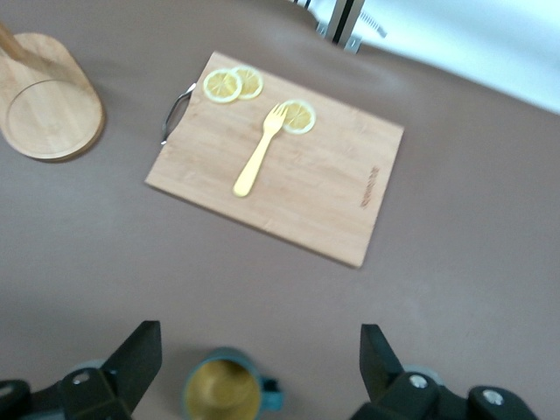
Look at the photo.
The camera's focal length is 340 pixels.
How far is point (x=133, y=297) from point (x=210, y=204) in centimeters? Round it. Answer in a sentence. In the real scene, point (x=133, y=297) and point (x=210, y=204) are separated by 16 cm, point to point.
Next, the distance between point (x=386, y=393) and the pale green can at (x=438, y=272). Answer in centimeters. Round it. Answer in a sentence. The camera can't see the pale green can from here.
Find the depth of the cup. Answer in centimeters. Round it. Answer in a sentence. The depth of the cup is 43 cm.
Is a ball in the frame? No
What's the depth of point (x=115, y=277) in this frame in centimeters? Round it. Answer in a sentence. As far as I can tell, point (x=115, y=277) is 45 cm from the camera.
